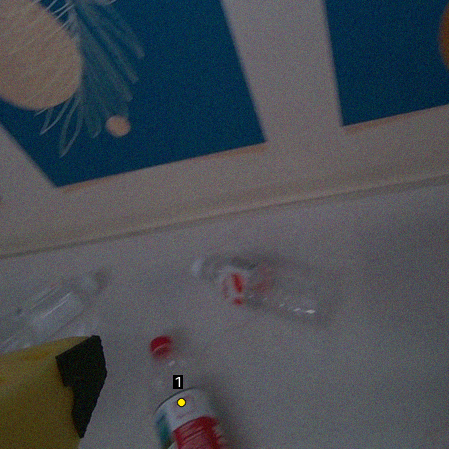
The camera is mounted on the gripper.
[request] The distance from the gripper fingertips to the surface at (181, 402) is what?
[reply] I estimate 373 mm.
